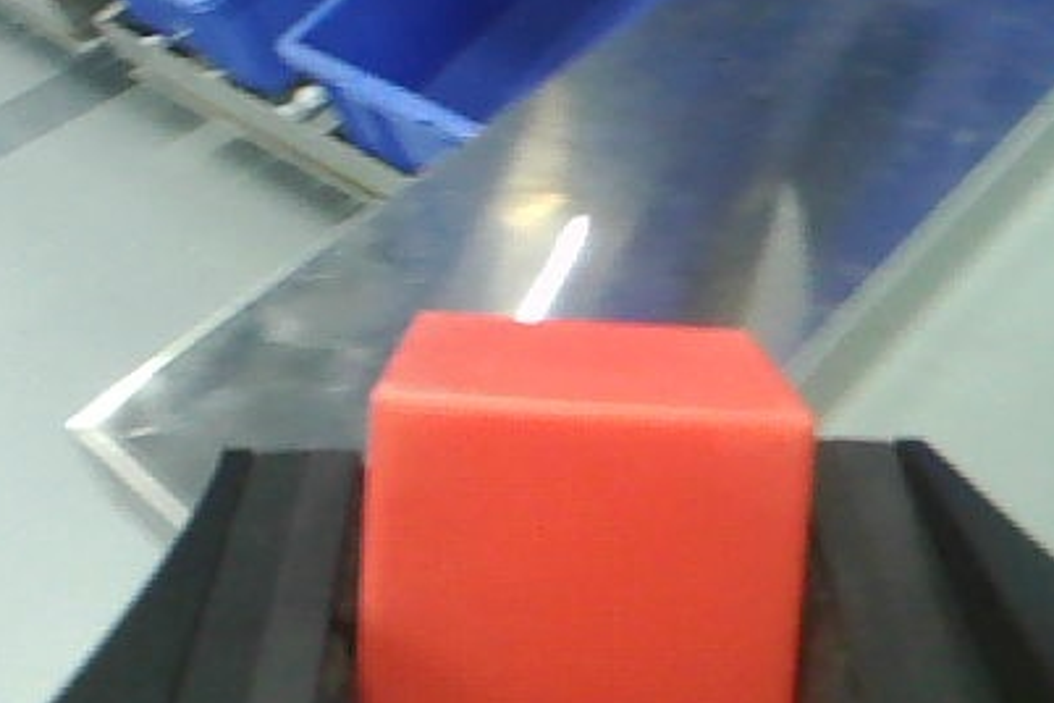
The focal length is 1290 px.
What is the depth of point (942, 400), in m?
0.356
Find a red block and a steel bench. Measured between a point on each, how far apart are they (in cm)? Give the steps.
Red block: at (585, 633), depth ≈ 10.0 cm
Steel bench: at (782, 148), depth ≈ 45.0 cm
Offset in the image plane ≈ 8.7 cm
Depth offset = 45.0 - 10.0 = 35.0 cm
Distance = sqrt(offset in the image plane^2 + depth offset^2) = sqrt(8.7^2 + 35.0^2) = 36.1 cm
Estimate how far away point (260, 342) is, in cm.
40.2
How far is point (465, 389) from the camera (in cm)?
9.7
